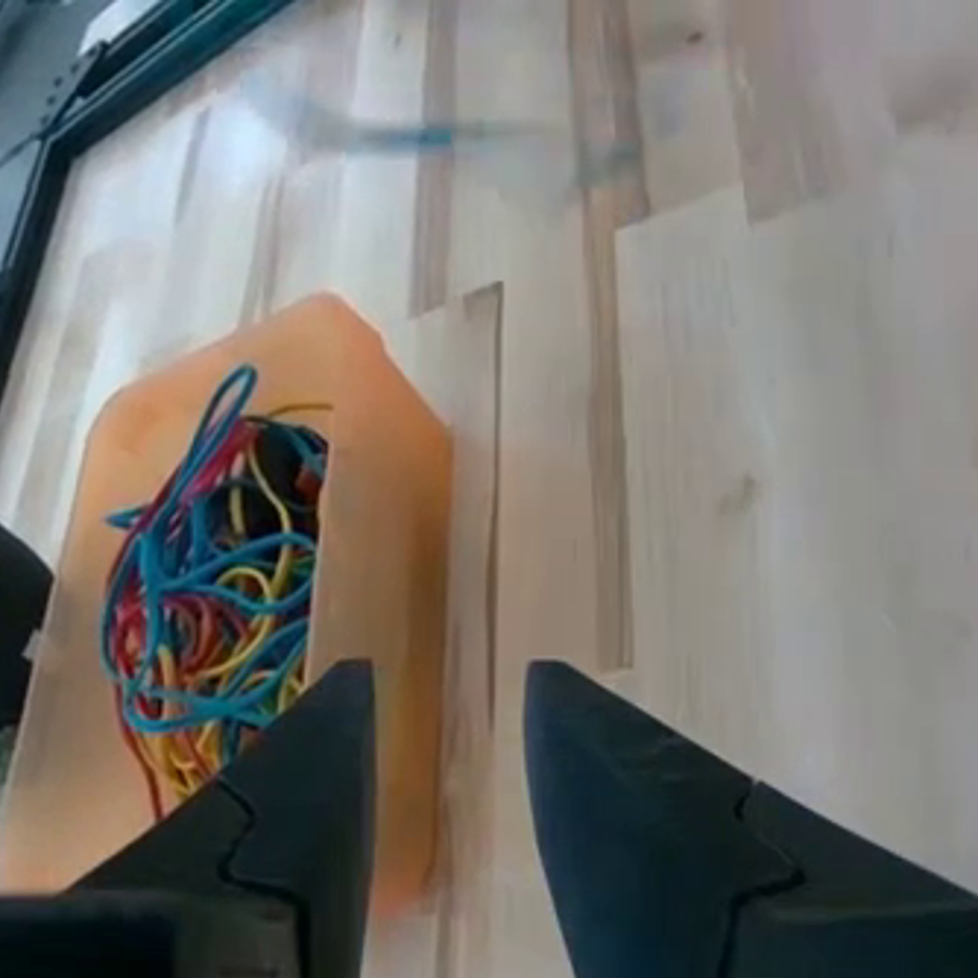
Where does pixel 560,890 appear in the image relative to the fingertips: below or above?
Below.
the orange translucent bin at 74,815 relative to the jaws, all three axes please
10.7cm to the left, 13.8cm down, 16.6cm forward.
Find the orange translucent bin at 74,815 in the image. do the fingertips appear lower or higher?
Higher.
